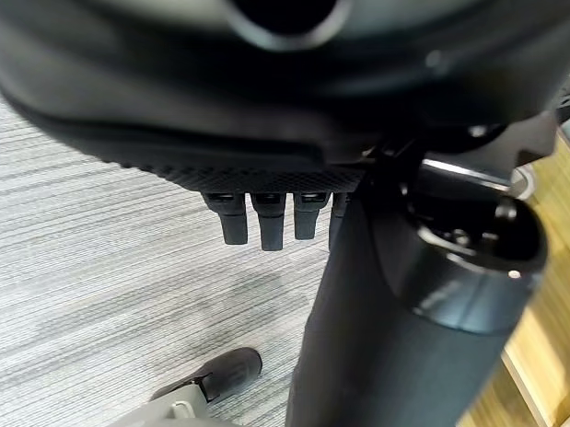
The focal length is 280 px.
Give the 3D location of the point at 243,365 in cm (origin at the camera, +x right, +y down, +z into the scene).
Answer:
(-6.9, 25.4, 46.3)

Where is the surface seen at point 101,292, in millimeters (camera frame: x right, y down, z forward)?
(-330, 142, 517)

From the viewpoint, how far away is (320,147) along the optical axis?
6.0 centimetres

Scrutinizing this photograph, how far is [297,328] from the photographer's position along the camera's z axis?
0.552 metres

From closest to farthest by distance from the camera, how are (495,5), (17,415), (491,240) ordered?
1. (495,5)
2. (491,240)
3. (17,415)

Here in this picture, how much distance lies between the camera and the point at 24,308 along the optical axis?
0.493 meters

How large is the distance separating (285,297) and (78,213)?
42.7 centimetres

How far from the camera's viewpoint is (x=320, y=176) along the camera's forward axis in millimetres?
79

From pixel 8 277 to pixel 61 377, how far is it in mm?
200

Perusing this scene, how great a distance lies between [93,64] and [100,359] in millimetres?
591

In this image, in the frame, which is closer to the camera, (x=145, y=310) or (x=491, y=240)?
(x=491, y=240)

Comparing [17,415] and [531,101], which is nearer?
[531,101]

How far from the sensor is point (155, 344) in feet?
1.660

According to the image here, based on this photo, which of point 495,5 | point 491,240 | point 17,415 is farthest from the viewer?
point 17,415

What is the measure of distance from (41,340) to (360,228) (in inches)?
24.91

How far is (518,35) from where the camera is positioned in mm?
39

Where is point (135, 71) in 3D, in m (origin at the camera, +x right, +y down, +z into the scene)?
(-0.025, -0.024, 0.048)

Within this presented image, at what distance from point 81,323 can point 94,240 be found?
0.483ft

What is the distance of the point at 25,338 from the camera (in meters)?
0.478

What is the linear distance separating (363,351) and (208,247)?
0.538 metres

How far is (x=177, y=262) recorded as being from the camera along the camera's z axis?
55.3cm

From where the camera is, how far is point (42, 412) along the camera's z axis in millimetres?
456

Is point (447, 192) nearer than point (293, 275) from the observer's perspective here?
Yes
